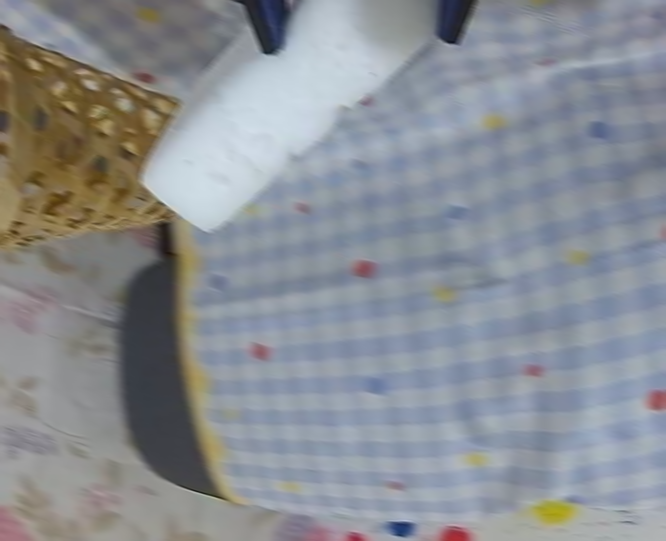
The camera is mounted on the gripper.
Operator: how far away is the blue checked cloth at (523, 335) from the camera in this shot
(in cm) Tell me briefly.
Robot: 35 cm, roughly.
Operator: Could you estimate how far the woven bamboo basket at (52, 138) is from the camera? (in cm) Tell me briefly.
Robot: Maybe 14 cm.
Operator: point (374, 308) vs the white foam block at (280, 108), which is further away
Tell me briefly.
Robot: Point (374, 308) is farther.
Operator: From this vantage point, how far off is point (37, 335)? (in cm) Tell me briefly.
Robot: Maybe 56 cm.
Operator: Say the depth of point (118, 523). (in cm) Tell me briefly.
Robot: The camera is 57 cm from point (118, 523).
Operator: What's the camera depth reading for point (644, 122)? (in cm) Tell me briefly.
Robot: It's roughly 31 cm from the lens.
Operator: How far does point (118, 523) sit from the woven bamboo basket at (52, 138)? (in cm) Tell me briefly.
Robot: They're about 62 cm apart.
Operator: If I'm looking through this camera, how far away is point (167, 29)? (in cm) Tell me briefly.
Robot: About 30 cm from the camera.
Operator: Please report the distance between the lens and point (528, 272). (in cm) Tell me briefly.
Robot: I'd say 35 cm.
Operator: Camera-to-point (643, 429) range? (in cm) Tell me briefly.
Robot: Estimated at 29 cm.
